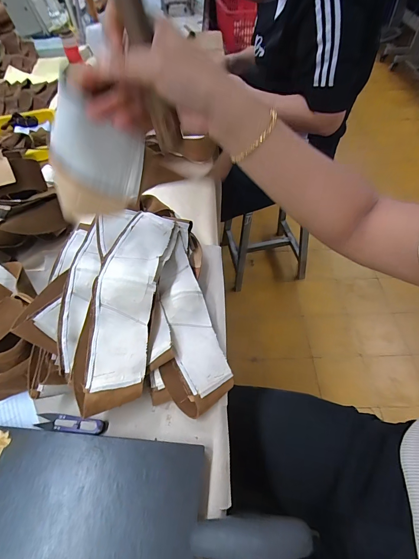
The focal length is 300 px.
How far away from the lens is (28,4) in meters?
1.415

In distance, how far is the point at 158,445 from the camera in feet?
1.264

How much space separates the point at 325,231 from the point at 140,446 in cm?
35.5

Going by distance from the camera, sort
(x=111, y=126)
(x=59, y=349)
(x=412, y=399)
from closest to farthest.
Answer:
(x=111, y=126) < (x=59, y=349) < (x=412, y=399)

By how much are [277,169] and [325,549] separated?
0.495m

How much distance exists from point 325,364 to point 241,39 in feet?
5.530

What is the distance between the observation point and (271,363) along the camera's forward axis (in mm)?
1190

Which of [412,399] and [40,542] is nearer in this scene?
[40,542]

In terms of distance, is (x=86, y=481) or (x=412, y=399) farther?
(x=412, y=399)

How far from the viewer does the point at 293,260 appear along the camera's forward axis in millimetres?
1511

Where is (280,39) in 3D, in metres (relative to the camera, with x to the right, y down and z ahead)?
(0.176, -0.589, 0.756)

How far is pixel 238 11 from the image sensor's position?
155.9 centimetres

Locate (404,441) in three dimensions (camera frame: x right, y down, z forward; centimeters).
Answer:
(18.4, 15.3, 27.9)

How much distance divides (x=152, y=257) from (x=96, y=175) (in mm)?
184

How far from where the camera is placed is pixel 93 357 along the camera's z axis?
1.354 ft

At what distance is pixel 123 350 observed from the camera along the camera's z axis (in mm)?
424

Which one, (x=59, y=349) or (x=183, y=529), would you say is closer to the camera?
(x=183, y=529)

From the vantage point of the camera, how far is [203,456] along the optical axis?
0.383 meters

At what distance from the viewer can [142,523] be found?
1.082 ft

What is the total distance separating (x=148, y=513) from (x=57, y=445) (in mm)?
144

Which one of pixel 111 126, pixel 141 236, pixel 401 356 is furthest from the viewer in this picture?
pixel 401 356

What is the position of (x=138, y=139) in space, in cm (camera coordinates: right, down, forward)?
(-7.1, -14.0, 30.5)

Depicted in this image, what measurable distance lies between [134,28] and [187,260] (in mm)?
340
